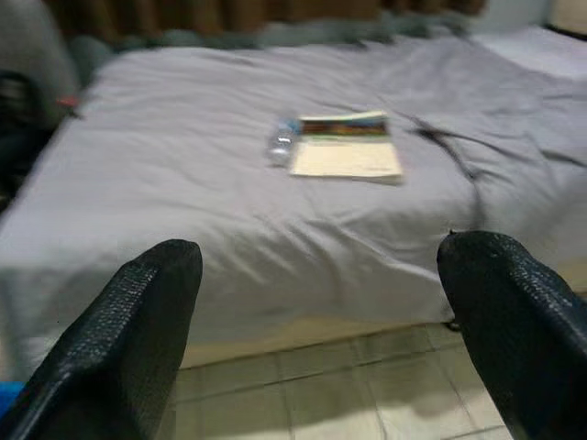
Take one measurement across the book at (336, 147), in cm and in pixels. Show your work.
Actual span: about 19.7 cm
Edge pixels: (295, 147), (393, 147)
Span in pixels = 393 - 295 = 98 px
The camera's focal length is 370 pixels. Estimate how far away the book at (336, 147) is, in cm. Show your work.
Distance = focal length * actual span / span in pixels = 370 * 19.7 / 98 = 74.4 cm
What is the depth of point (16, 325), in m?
0.540
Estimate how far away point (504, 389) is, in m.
0.072
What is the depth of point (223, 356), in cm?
75.1
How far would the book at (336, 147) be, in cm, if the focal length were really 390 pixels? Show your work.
Distance = focal length * actual span / span in pixels = 390 * 19.7 / 98 = 78.4 cm
